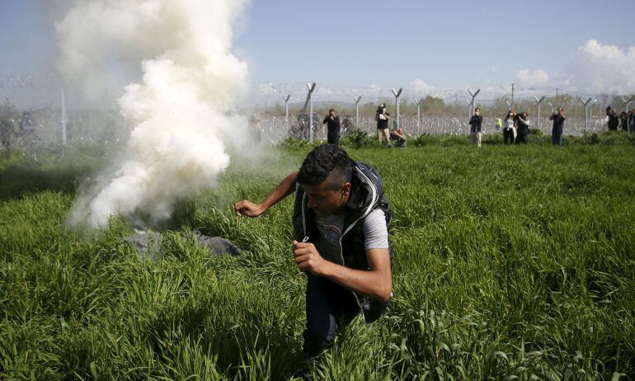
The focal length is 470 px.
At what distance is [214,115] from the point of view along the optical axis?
24.3 feet

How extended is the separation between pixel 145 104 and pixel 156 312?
4.44 metres

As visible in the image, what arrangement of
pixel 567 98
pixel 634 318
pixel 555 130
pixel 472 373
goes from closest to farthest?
pixel 472 373
pixel 634 318
pixel 555 130
pixel 567 98

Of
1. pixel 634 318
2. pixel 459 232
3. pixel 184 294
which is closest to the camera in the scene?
pixel 634 318

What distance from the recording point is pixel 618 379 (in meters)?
2.43

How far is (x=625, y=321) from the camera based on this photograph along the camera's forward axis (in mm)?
2947

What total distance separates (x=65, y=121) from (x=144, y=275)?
10181mm

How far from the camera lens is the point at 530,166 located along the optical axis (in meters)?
10.1

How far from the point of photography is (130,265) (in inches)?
168

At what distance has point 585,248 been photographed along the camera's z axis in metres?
4.14

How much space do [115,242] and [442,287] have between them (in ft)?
10.8

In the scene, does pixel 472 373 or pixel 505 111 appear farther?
pixel 505 111

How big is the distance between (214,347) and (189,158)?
4200 mm

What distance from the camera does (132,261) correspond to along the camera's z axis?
4.29 m

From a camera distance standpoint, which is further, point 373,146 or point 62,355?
point 373,146

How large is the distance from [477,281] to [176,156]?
14.6 feet

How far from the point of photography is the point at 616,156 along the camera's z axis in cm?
1164

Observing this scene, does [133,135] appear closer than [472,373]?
No

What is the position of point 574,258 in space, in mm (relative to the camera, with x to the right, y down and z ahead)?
(2163, 573, 3965)

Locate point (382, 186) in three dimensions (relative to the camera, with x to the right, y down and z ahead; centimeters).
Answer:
(35, -2, 251)

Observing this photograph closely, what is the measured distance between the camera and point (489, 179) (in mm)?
8586

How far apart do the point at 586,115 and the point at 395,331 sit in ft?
102

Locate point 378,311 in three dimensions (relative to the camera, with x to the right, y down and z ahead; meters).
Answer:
(0.34, 0.67, 2.60)
